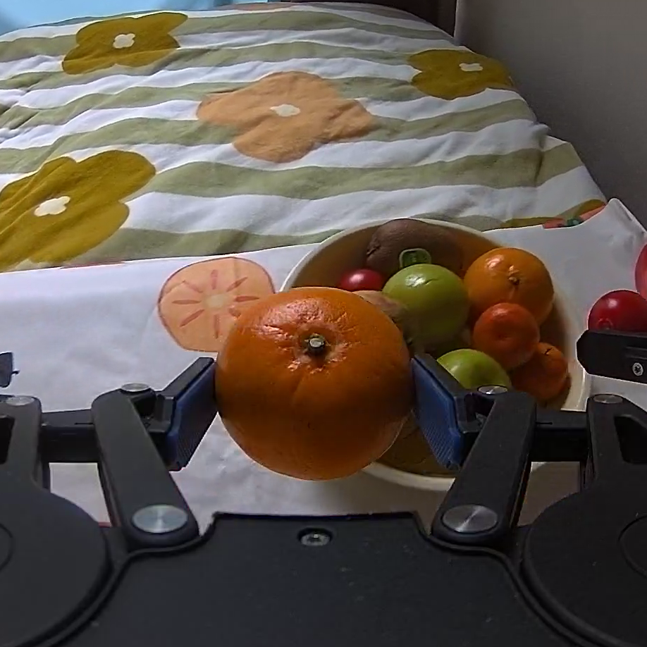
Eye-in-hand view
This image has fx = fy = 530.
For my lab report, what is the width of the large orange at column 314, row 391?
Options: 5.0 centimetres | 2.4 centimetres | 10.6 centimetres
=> 5.0 centimetres
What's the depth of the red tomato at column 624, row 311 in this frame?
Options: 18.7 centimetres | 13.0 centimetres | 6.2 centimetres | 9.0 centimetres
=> 18.7 centimetres
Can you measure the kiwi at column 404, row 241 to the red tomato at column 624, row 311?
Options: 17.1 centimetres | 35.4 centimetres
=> 17.1 centimetres
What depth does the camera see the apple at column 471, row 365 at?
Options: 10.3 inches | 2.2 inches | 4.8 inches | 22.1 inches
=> 10.3 inches
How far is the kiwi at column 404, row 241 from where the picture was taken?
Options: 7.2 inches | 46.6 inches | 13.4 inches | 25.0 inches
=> 13.4 inches
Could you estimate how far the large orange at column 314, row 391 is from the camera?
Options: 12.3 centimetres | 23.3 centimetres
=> 12.3 centimetres
